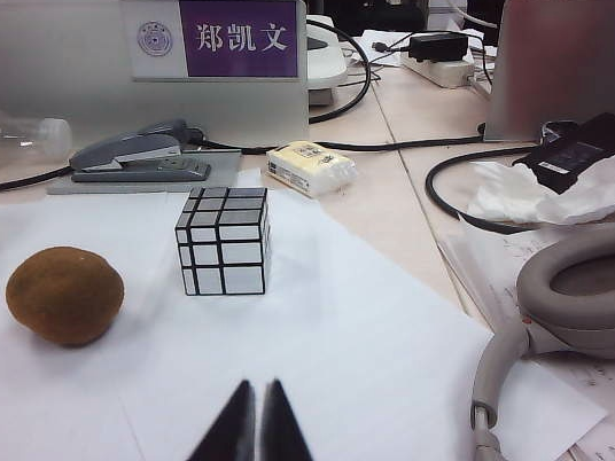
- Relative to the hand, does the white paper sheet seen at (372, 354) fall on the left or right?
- The answer is right.
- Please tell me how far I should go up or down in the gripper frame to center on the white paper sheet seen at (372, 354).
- You'd move 17.3 centimetres down.
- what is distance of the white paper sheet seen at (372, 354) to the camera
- 31.8 centimetres.
